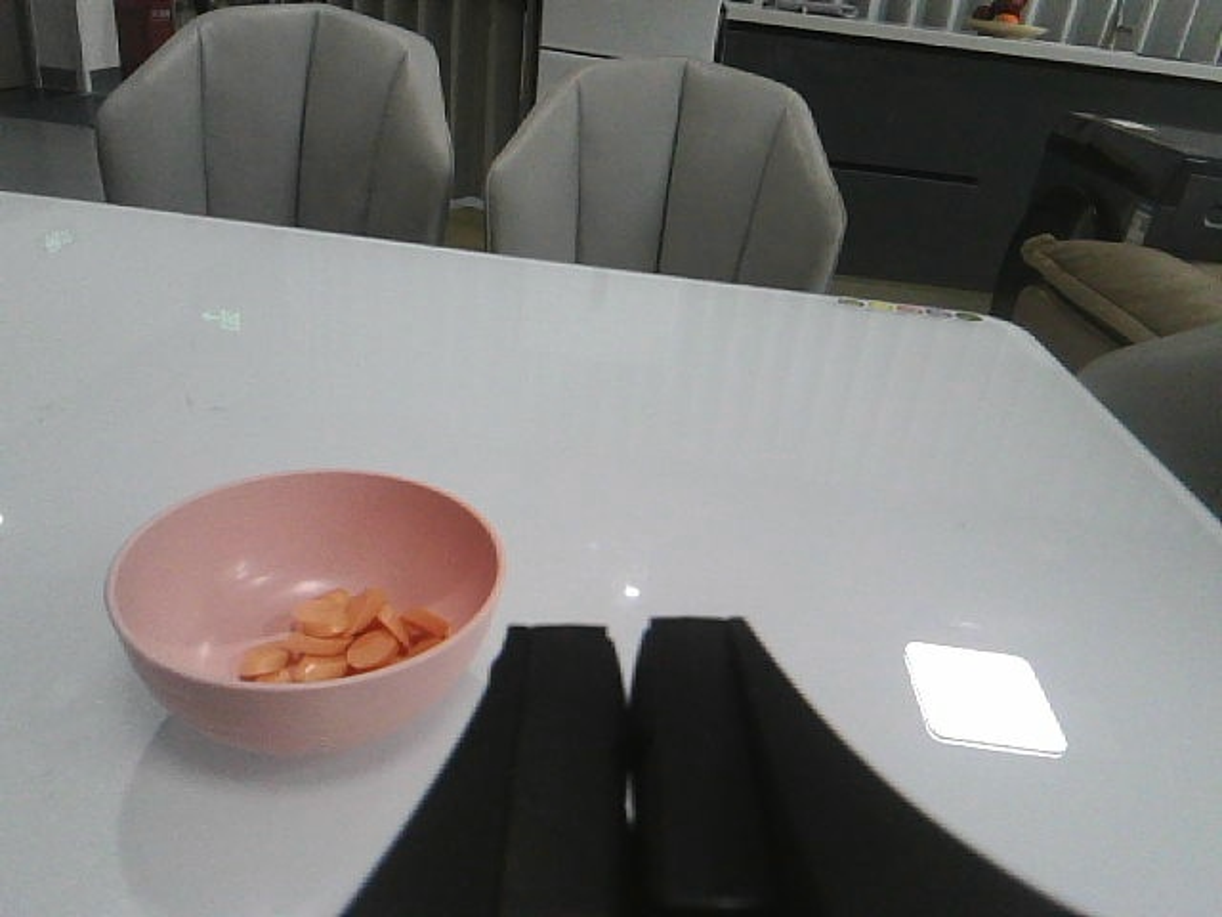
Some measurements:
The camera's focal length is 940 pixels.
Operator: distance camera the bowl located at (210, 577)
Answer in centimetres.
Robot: 37.0 cm
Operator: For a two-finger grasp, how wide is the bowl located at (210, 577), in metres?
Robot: 0.128 m
